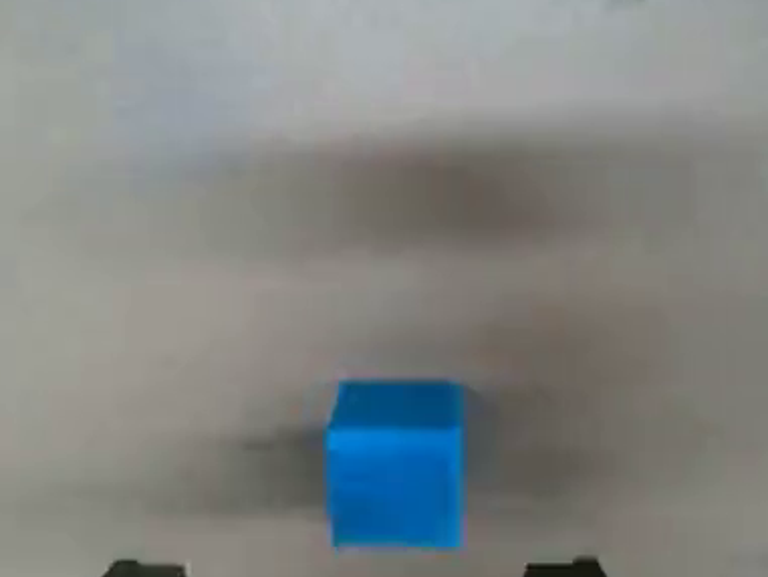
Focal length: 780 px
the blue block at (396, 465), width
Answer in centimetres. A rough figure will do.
4 cm

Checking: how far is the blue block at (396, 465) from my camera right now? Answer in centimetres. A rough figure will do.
20 cm

